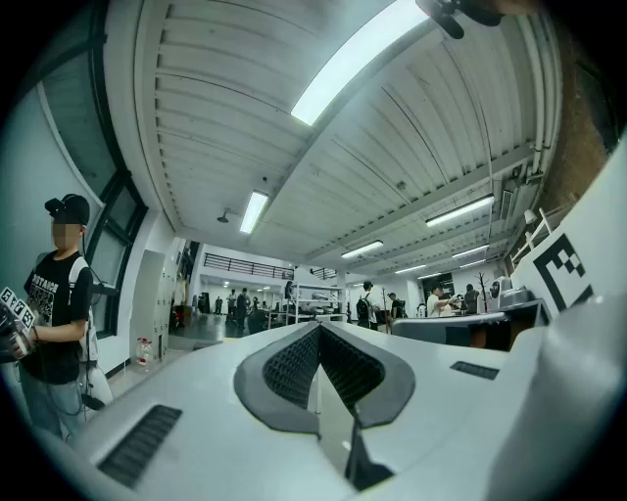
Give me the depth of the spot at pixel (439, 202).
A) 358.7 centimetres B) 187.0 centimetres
B
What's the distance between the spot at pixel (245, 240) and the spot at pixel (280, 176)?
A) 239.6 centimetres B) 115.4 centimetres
A
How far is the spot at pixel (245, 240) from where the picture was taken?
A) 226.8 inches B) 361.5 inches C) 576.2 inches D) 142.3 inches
D
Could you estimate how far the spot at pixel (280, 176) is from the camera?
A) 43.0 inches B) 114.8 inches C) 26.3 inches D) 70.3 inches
D
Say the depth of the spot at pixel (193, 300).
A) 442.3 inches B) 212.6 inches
B
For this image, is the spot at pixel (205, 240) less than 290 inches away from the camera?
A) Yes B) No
A
